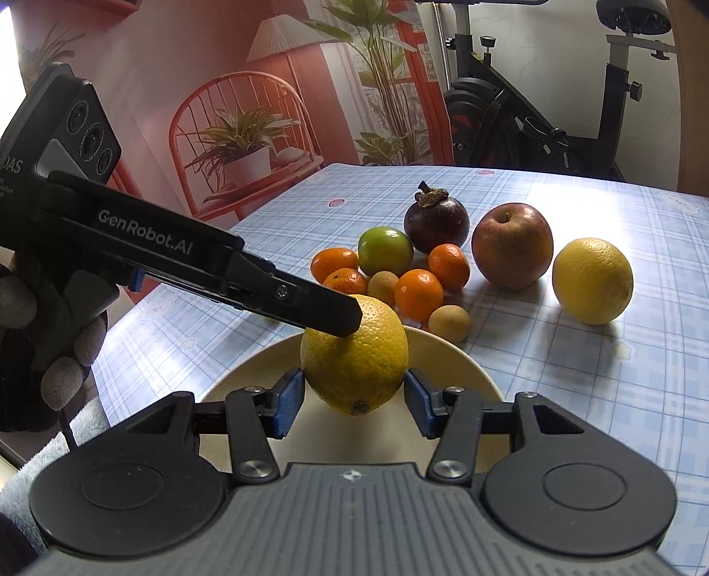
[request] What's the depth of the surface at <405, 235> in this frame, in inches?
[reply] 11.4 inches
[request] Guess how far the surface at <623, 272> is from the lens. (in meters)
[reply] 0.154 meters
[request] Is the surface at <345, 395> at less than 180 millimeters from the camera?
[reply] Yep
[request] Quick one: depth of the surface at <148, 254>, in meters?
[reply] 0.088 meters
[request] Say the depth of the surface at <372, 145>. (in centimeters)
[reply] 103.0 centimeters
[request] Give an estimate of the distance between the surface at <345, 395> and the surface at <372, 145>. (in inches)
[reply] 41.1 inches
